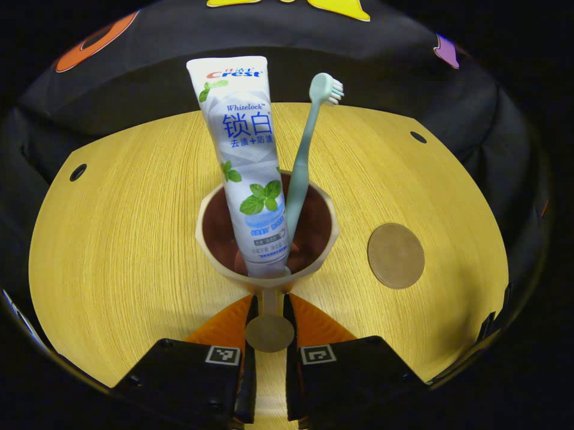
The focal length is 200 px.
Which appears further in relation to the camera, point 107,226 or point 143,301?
point 107,226

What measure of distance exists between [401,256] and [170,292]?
301mm

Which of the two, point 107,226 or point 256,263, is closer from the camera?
point 256,263

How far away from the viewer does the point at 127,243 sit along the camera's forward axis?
19.1 cm

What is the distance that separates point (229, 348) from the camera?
6.5 cm

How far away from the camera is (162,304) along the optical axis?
6.45 inches

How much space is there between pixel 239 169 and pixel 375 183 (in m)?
0.25

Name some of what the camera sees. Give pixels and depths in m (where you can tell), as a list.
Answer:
- white toothpaste tube (250, 167): 0.101 m
- pale green toothbrush (304, 167)
- wooden table (118, 239): 0.191 m
- round brown coaster (396, 256): 0.225 m
- beige cup (208, 239)

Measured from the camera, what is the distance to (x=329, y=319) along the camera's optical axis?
0.337 ft

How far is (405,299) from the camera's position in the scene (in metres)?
0.20

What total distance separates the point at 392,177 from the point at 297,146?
0.591ft

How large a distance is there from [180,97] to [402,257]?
0.55 metres

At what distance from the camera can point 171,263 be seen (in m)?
0.19

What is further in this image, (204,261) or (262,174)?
(204,261)

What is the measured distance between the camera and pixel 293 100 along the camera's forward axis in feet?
1.29

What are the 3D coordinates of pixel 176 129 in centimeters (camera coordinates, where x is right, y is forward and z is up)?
(-23.1, 32.1, 21.2)

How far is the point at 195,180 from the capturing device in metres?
0.26

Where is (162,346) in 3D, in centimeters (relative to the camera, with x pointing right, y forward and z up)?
(-5.8, 5.5, -7.2)
